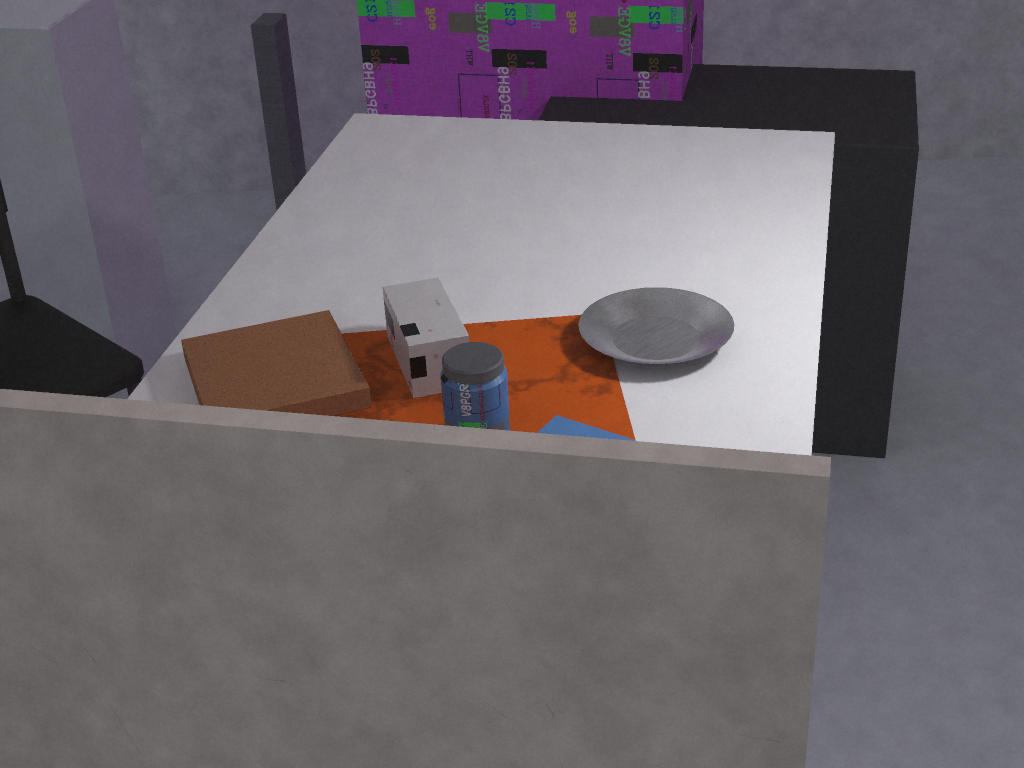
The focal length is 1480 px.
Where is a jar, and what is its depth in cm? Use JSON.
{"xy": [475, 387], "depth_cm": 144.0}
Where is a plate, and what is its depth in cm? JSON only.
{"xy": [656, 325], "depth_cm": 168.2}
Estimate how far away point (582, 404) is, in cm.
155.5
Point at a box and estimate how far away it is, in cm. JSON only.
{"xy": [278, 368], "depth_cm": 159.4}
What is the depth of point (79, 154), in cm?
304.3
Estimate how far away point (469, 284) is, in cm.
179.7
